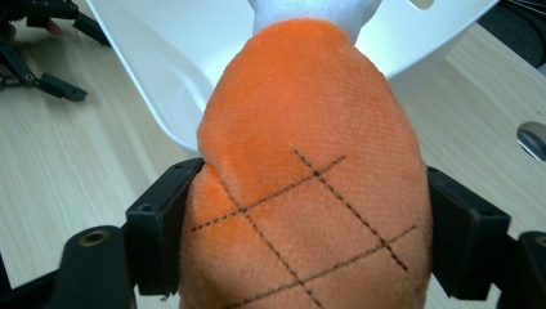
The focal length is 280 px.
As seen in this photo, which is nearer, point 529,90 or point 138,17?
point 138,17

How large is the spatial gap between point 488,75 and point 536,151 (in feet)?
0.35

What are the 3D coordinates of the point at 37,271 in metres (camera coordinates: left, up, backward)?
(0.208, -0.104, -0.247)

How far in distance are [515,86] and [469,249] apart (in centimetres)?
39.5

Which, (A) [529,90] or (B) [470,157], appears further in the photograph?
(A) [529,90]

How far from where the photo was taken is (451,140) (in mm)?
312

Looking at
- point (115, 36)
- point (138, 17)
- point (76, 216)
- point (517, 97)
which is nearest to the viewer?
point (115, 36)

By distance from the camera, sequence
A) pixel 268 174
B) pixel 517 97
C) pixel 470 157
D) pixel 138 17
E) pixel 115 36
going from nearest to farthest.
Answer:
pixel 268 174
pixel 115 36
pixel 138 17
pixel 470 157
pixel 517 97

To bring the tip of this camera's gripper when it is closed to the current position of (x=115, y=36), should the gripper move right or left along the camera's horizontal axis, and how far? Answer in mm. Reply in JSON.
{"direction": "left", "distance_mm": 118}

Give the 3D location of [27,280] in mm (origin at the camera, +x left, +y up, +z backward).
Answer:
(214, -110, -244)

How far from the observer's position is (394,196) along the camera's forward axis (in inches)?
2.41

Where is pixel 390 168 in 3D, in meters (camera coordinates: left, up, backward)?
(-0.026, -0.003, -0.062)

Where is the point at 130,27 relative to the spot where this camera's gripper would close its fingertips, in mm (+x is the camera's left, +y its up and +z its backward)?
(127, 112, -119)

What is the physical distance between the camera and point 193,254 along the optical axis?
66mm

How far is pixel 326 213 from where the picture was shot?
0.06m

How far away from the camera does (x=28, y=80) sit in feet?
0.88

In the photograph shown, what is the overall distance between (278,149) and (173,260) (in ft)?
0.12

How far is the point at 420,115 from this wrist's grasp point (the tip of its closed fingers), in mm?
272

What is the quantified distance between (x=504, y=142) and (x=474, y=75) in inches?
3.63

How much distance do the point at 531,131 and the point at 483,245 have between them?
1.178 feet

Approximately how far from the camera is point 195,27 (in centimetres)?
28.4

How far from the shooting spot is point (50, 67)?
1.080ft

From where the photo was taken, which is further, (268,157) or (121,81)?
(121,81)

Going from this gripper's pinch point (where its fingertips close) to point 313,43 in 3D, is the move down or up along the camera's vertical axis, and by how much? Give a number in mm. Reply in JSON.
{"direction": "up", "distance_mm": 34}

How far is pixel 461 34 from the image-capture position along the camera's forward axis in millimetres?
181

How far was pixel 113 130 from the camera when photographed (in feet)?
0.99

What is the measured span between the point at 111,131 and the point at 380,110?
30.8 centimetres
